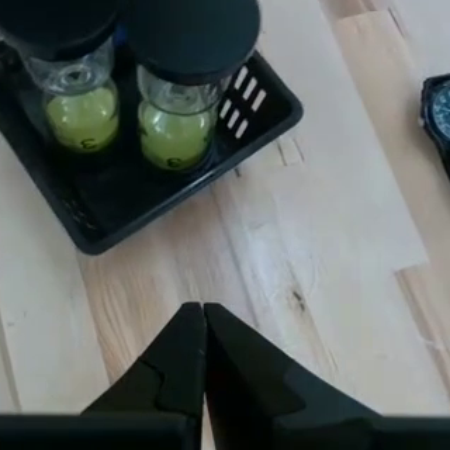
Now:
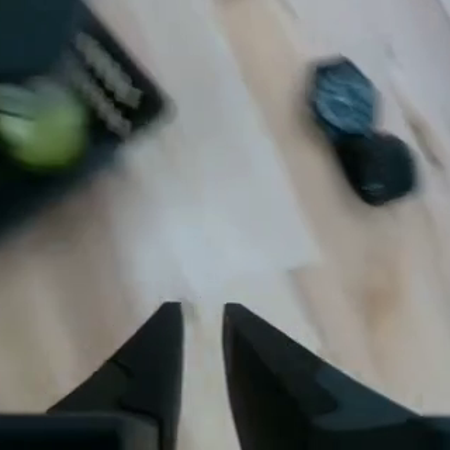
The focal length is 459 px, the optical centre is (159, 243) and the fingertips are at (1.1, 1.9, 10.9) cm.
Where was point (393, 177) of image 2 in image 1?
out of view
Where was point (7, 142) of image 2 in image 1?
[143, 139]
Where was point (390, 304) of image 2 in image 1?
out of view
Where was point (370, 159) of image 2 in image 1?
out of view
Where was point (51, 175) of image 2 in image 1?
[182, 171]
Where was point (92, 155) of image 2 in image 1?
[217, 157]
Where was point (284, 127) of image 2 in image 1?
[393, 137]
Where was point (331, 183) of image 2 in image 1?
[438, 192]
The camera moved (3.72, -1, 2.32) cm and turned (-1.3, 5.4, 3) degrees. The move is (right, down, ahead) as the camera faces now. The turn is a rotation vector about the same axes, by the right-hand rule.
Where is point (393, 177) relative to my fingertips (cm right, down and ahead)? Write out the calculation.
In image 1: out of view, so can't triangulate
Depth by eye ≈ 21.1 cm
Right of the camera = (x − centre x) × depth ÷ focal length = (393 − 159) × 21.1 ÷ 459 = 10.8 cm
Down from the camera = (y − centre y) × depth ÷ focal length = (177 − 243) × 21.1 ÷ 459 = -3.0 cm
Offset = (right, down, depth) − fingertips = (10.8, -3.0, 21.1) − (1.1, 1.9, 10.9) = (9.7, -4.9, 10.2) cm
Would the fingertips close on that exact spot? no
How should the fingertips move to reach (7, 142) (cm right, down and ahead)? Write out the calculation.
In image 1: (143, 139)
Lens distortion: small
Corrected for the turn = (143, 139) rotated by (1.3, -5.4, -3) degrees = (93, 129)
Disparity in x = 93 − 7 = 86 px
Pixels from centre = 93 − 159 = -66 px
Depth = (focal length × move right − pixels from centre × move ahead) ÷ disparity = (459 × 3.72 − (-66) × 2.32) ÷ 86 = (1707.48 − (-153.12)) ÷ 86 = 1860.6 ÷ 86 = 21.6 cm
Right of the camera = (x − centre x) × depth ÷ focal length = (7 − 159) × 21.6 ÷ 459 = -7.2 cm
Down from the camera = (y − centre y) × depth ÷ focal length = (142 − 243) × 21.6 ÷ 459 = -4.8 cm
Offset = (right, down, depth) − fingertips = (-7.2, -4.8, 21.6) − (1.1, 1.9, 10.9) = (-8.3, -6.7, 10.7) cm
Would the fingertips close on that exact spot? no
